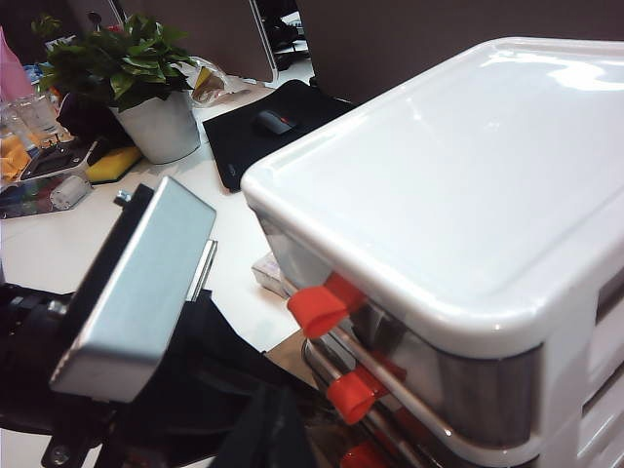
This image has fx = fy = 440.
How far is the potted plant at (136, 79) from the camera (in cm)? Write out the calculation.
Physical size ≈ 19.6 cm
Opposite edges: (113, 113), (172, 28)
Apparent size = √((172 - 113)² + (113 - 28)²) = 103 px
Depth = focal length · physical size / apparent size = 440 · 19.6 / 103 = 83.7 cm
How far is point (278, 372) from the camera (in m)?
0.222
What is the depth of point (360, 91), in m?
0.858
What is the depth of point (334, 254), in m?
0.131
